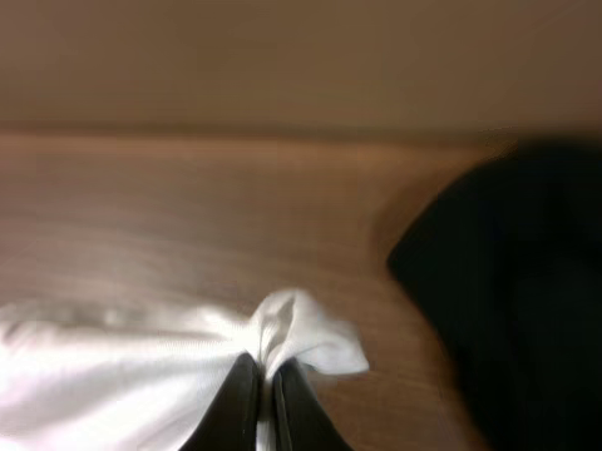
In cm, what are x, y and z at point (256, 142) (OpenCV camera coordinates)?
(-3.8, -7.0, 34.1)

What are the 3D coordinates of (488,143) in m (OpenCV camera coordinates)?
(0.134, -0.059, 0.300)

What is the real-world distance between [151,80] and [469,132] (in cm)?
23.1

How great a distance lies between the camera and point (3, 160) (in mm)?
399

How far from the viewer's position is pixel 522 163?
25.2cm

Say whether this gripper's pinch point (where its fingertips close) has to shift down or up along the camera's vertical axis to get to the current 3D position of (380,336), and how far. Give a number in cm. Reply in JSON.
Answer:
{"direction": "down", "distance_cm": 3.8}

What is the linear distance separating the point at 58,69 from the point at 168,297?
0.191 meters

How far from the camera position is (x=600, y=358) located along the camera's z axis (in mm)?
212

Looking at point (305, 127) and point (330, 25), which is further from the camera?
point (305, 127)

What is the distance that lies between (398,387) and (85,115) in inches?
13.43

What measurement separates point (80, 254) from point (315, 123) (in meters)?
0.229

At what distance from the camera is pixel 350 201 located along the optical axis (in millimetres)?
307

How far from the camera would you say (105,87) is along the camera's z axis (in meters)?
0.304

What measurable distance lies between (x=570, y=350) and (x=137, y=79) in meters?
0.317

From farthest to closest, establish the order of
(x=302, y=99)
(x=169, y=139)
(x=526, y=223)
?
(x=169, y=139) → (x=302, y=99) → (x=526, y=223)

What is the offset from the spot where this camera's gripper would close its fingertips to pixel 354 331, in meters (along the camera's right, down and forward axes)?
(0.042, 0.036, 0.181)

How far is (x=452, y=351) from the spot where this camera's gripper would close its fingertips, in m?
0.182

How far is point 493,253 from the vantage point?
0.236m

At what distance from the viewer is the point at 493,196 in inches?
9.59

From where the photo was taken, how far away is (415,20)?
0.204 m

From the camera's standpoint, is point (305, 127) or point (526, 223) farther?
point (305, 127)

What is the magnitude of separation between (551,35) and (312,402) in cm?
21.6

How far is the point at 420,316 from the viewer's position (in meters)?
0.271

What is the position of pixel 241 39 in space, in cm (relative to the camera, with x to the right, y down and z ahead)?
(-3.5, -10.9, 23.5)

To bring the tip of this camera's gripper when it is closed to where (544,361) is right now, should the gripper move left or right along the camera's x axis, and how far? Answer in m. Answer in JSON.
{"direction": "right", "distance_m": 0.134}

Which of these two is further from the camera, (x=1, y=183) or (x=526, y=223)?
(x=1, y=183)

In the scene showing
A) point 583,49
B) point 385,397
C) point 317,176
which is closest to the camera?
point 583,49
